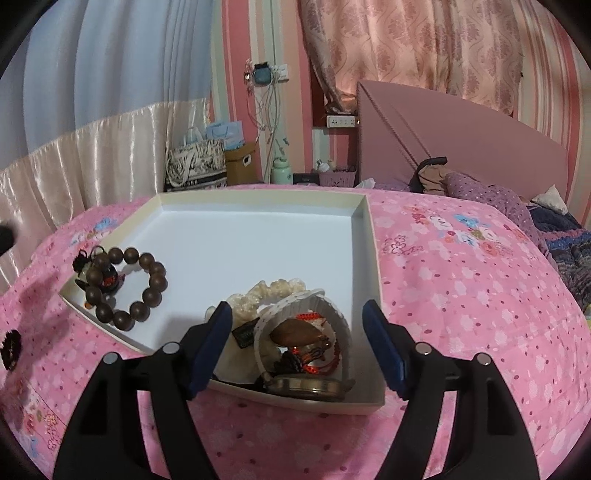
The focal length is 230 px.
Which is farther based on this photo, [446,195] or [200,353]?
[446,195]

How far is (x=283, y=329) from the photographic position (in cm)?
13.5

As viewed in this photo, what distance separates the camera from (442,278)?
18.1cm

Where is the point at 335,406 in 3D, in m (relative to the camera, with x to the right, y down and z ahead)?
(0.020, 0.083, 0.092)

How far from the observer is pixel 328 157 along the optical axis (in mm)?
1140

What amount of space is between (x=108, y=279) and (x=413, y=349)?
259 millimetres

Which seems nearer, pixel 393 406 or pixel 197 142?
pixel 393 406

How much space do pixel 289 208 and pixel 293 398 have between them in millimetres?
241

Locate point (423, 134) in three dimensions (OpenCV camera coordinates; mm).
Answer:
(627, -526, 902)

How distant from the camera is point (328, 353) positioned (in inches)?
5.09

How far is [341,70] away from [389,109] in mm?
306

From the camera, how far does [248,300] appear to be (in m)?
0.151

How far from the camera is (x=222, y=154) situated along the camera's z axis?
84.9cm

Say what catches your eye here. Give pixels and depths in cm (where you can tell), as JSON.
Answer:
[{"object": "brown wooden bead bracelet", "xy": [127, 284]}, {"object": "shallow white cardboard tray", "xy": [259, 236], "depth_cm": 26.6}, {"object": "pink floral bed cover", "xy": [462, 295], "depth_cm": 16.1}]

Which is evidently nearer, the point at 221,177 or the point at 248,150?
the point at 221,177

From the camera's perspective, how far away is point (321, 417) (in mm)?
108

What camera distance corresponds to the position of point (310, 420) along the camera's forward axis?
10.7cm

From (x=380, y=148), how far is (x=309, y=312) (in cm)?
102.5
